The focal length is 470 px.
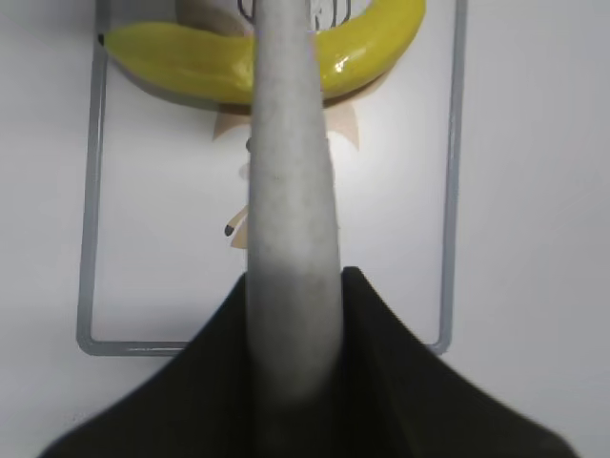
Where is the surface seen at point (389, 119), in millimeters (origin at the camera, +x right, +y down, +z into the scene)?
(49, -55, 279)

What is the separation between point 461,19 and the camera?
28.1 cm

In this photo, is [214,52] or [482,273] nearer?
[214,52]

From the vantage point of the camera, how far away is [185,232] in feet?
0.892

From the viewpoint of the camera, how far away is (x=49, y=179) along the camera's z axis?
10.61 inches

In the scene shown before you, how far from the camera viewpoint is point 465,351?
28.9cm

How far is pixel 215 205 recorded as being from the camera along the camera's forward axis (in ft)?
0.894

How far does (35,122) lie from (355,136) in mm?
184

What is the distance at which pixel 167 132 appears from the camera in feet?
0.888

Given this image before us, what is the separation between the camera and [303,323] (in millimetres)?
84

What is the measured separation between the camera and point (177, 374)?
0.075 meters

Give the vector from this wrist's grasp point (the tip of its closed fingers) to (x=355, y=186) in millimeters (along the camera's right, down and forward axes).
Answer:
(30, -40, 158)

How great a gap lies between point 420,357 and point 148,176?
0.738 ft

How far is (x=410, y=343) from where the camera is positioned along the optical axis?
8.4cm

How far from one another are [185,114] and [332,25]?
0.100 m

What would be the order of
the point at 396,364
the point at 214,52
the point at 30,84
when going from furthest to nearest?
the point at 30,84 > the point at 214,52 > the point at 396,364

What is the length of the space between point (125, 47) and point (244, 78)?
0.202 feet

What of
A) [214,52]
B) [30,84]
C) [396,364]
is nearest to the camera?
[396,364]

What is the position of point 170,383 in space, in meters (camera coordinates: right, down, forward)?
(-0.021, 0.026, 0.073)

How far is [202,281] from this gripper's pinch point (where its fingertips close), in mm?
164

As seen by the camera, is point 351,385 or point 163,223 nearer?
point 351,385

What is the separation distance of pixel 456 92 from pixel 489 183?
0.194 ft

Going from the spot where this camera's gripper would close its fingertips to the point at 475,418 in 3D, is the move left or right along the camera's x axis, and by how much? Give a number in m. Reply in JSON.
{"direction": "right", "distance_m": 0.023}

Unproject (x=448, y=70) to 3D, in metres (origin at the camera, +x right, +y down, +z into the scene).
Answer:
(0.085, -0.085, 0.282)

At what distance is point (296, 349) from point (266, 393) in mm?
10

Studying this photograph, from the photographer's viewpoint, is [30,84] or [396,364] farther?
[30,84]

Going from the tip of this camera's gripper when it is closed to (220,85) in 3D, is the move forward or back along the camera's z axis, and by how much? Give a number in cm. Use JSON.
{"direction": "forward", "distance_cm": 12.3}
